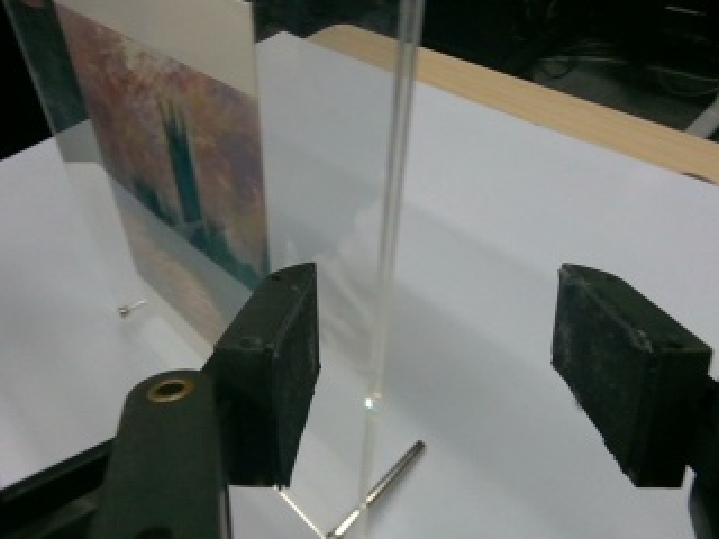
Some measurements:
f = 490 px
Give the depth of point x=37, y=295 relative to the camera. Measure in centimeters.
39.5 cm

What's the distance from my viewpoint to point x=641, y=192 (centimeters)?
38.3 cm

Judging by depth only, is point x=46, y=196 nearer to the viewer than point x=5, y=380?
no

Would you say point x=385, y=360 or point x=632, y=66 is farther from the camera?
point x=632, y=66

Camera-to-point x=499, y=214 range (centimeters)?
38.9 cm

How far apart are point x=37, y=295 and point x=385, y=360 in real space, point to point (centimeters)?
28.0 cm

